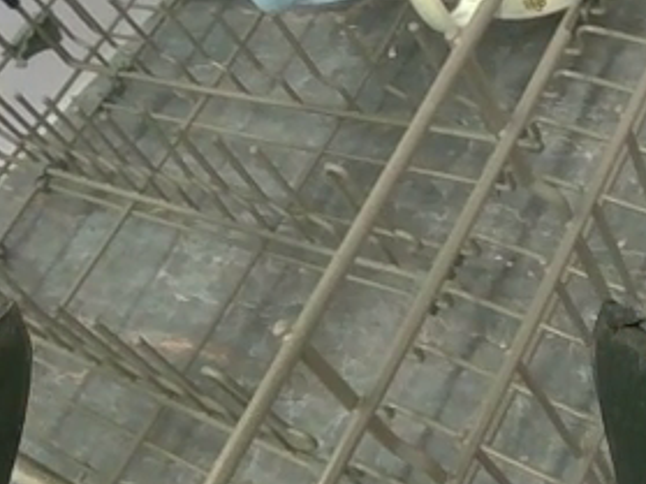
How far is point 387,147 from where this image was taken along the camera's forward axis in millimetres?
585

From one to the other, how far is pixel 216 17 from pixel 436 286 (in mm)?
512

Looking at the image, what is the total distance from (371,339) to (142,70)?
0.32m

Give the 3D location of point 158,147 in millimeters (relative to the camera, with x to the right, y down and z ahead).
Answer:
(-112, -65, 681)

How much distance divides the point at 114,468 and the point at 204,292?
112 millimetres

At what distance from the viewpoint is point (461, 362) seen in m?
0.48

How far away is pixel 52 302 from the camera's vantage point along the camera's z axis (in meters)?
0.65

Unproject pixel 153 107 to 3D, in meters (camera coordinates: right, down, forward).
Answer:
(-0.120, -0.096, 0.707)

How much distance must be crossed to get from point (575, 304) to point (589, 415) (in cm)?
5.8

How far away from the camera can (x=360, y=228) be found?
23.2 centimetres

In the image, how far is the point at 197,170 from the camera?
0.65 m

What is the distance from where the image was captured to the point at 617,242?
1.584 feet

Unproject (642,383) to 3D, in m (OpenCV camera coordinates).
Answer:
(0.040, 0.018, 0.127)

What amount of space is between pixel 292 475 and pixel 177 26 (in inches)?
15.22

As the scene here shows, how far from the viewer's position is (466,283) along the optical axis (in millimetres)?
509

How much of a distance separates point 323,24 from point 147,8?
16.4 centimetres

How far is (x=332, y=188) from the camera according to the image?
23.16 inches

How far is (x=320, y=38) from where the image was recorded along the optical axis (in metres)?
0.67
